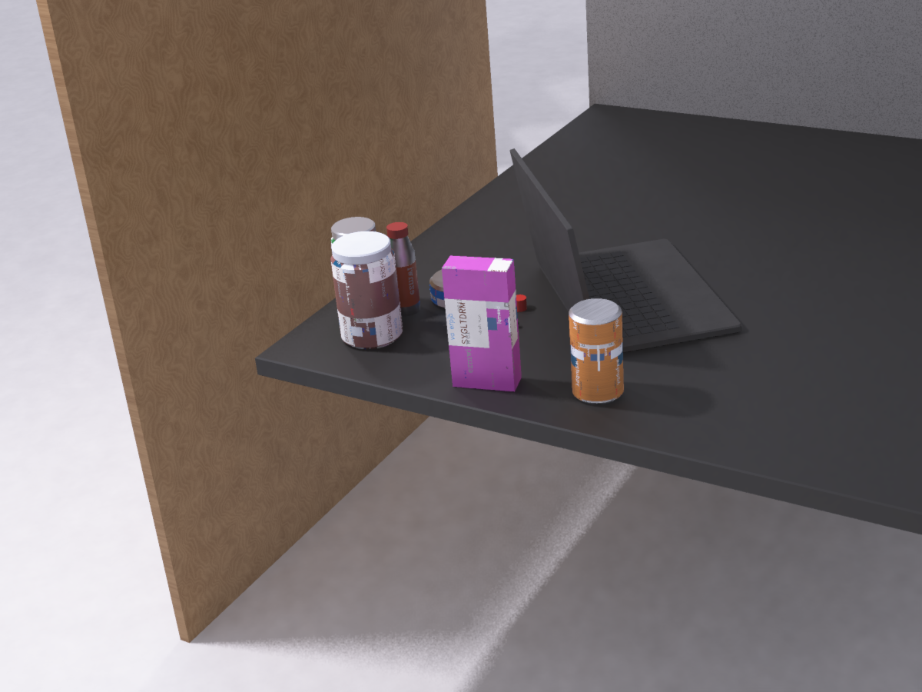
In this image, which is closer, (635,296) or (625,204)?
(635,296)

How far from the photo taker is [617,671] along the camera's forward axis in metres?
2.198

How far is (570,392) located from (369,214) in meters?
0.900

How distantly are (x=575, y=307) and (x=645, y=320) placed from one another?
0.221 meters

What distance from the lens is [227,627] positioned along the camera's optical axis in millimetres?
2369

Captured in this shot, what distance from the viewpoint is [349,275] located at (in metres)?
1.879

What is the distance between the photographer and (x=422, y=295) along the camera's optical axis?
2.072 m

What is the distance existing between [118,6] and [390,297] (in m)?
0.557

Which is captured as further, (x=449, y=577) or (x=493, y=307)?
(x=449, y=577)

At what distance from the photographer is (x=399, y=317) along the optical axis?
6.381 feet

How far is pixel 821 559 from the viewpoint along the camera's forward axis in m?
2.404

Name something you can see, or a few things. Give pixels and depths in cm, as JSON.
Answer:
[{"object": "box", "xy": [482, 322], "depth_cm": 176.6}, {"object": "can", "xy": [596, 350], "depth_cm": 171.8}]

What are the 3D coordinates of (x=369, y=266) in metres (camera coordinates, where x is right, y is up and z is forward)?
(-0.123, 0.108, 1.873)

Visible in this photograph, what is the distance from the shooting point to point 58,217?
13.334ft

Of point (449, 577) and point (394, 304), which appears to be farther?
point (449, 577)

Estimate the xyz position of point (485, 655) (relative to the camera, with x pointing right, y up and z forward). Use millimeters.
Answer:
(39, -504, 2255)

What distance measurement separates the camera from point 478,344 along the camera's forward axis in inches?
70.23

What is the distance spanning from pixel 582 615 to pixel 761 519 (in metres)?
0.418
